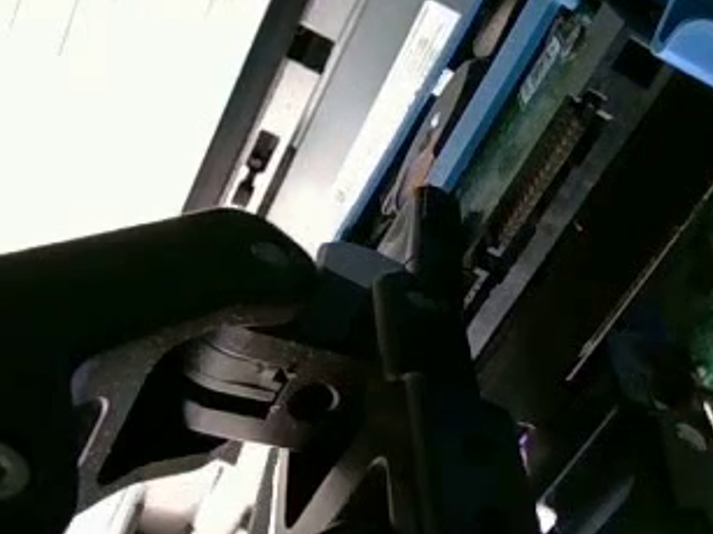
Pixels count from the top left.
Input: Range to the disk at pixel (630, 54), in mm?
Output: 123 mm
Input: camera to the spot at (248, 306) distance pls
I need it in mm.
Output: 106 mm
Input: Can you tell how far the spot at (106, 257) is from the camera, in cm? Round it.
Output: 10 cm
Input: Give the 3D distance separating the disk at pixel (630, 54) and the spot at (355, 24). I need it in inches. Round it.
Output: 7 in
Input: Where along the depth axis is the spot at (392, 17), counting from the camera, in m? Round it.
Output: 0.28 m
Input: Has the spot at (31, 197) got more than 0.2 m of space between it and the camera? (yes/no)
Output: yes
